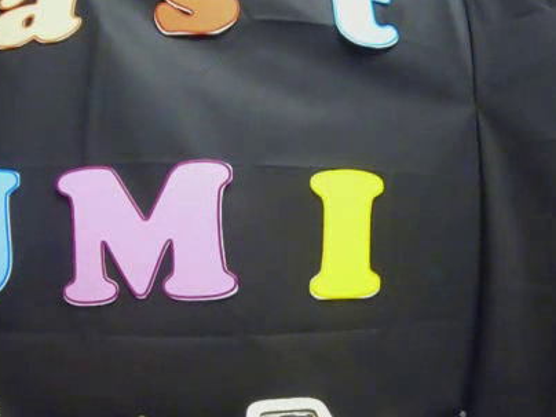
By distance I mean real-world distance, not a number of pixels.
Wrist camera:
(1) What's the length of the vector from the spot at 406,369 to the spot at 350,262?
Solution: 14.1 in
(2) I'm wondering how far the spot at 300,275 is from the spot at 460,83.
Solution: 31.0 in
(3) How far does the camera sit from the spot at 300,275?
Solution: 39.1 in
